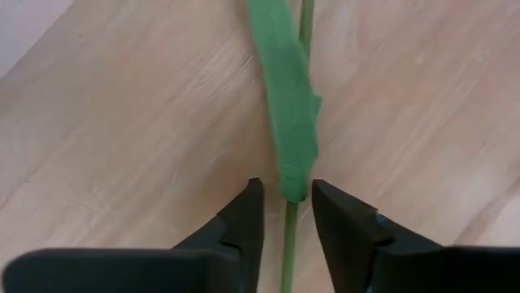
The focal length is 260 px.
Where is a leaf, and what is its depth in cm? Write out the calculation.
Pixel: (288, 122)
Opposite edges: (267, 102), (314, 93)
Span in pixels = sqrt((314 - 267)^2 + (102 - 93)^2) = 48 px
Real span ≈ 1.8 cm
Depth = focal length * real span / span in pixels = 260 * 1.8 / 48 = 9.8 cm
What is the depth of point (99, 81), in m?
0.095
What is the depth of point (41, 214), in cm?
9.5
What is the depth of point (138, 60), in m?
0.096
